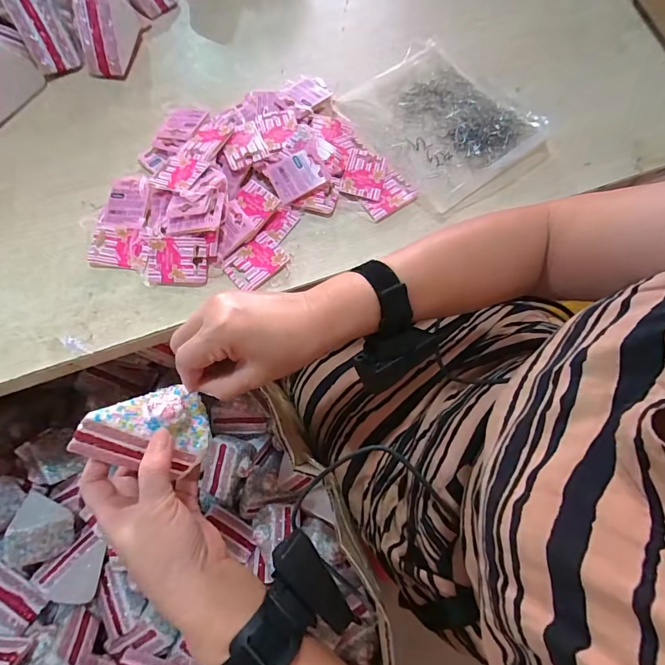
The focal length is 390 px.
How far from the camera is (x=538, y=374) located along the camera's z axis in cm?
26.7

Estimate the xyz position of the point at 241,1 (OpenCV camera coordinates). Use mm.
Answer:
(-127, -462, 543)

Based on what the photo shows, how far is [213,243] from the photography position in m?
0.399

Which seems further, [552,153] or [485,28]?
[485,28]

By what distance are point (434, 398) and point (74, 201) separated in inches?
18.30

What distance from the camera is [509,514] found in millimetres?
221

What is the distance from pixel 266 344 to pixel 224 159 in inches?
10.80

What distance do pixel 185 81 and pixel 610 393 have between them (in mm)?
567

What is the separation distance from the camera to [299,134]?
0.430m

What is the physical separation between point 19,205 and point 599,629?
1.954 ft

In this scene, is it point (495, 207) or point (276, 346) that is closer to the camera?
point (276, 346)

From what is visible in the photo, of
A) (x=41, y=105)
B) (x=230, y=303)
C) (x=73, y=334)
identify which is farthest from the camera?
(x=41, y=105)

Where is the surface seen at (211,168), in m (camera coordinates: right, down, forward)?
(-0.129, -0.174, 0.412)

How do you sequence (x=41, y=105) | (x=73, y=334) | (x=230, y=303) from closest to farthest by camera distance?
(x=230, y=303), (x=73, y=334), (x=41, y=105)

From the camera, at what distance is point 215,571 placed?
0.268 meters

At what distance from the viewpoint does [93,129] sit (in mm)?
477

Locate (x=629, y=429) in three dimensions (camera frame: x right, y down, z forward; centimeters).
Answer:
(14.5, 4.7, 18.9)

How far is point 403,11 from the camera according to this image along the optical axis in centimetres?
53.7

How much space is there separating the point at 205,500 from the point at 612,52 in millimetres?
860

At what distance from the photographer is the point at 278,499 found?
591 mm

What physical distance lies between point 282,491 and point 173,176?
17.94 inches

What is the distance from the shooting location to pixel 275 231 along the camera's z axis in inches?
16.35

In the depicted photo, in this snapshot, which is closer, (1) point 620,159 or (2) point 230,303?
(2) point 230,303
